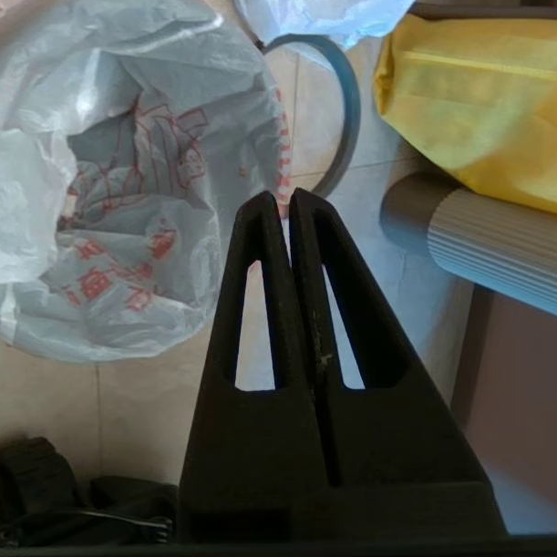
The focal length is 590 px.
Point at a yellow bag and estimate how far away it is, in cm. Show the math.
Pixel: (529, 99)
Endpoints: (507, 200), (540, 20)
Apparent size = √((540 − 507)² + (200 − 20)²) = 183 px
True size ≈ 22.8 cm
Depth = focal length × true size ÷ apparent size = 590 × 22.8 ÷ 183 = 73.5 cm
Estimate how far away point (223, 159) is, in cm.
46.5
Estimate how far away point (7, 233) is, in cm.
32.5
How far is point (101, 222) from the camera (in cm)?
48.4
